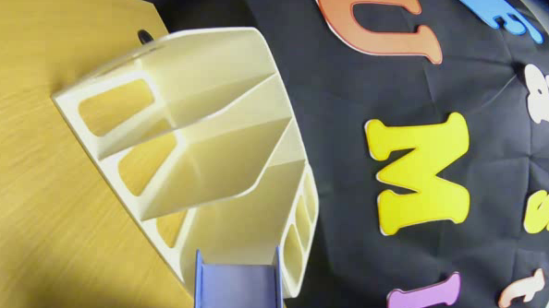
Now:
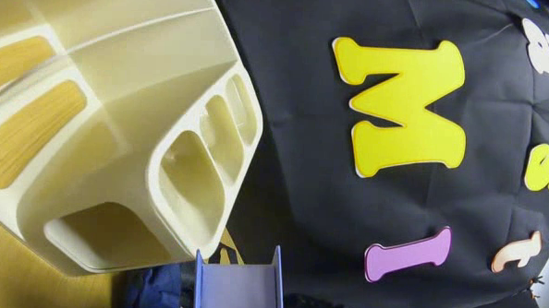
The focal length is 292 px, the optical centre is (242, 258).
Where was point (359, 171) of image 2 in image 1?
[384, 231]
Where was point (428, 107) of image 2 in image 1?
[438, 174]
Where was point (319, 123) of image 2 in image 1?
[353, 193]
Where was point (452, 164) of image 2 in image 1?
[458, 220]
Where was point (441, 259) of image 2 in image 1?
[452, 300]
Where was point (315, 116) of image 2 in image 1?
[350, 188]
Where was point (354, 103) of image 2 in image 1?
[380, 176]
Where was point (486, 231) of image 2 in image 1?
[492, 272]
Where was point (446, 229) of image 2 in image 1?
[456, 274]
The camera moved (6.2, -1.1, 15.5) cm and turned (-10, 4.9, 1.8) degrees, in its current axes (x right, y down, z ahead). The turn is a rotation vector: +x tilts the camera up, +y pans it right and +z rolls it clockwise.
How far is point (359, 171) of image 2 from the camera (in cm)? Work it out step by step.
Match in image 1: (384, 231)
Lens distortion: too large to triangulate
Depth by eye ≈ 56.4 cm
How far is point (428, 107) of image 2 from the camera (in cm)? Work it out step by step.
Match in image 1: (438, 174)
Lens distortion: too large to triangulate
Depth by eye ≈ 41.9 cm
